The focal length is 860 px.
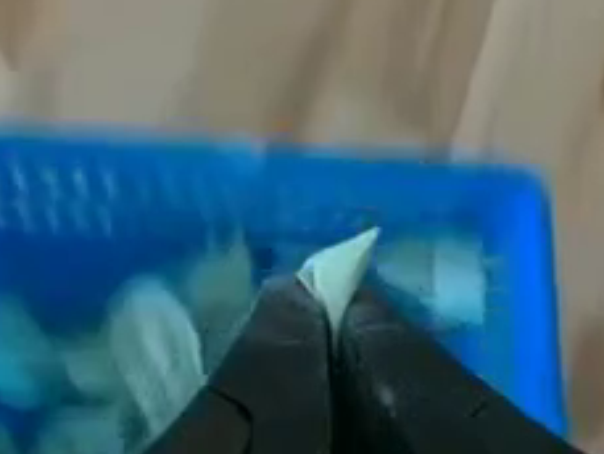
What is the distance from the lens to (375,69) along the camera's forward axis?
25.8 centimetres

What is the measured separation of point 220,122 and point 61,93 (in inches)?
1.77

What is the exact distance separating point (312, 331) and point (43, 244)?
12.5 centimetres

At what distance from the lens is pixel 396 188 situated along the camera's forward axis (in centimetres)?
20.3

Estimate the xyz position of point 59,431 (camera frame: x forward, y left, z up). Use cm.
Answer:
(20.6, 5.9, -4.9)

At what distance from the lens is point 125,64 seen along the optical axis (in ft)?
0.781

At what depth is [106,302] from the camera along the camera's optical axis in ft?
0.703

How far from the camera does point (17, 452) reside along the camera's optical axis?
0.203 metres

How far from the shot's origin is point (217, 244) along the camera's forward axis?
8.28 inches

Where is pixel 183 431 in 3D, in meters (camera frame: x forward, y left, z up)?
(0.068, 0.010, -0.016)

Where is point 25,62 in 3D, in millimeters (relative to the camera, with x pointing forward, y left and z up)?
(231, 77, 46)

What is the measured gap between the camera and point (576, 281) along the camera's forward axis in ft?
0.866

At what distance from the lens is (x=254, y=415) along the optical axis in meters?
0.071

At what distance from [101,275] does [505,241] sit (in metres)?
0.100

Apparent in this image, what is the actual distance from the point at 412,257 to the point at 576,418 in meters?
0.082

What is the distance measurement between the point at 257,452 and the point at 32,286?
15.6 centimetres

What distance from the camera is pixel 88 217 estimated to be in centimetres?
19.4
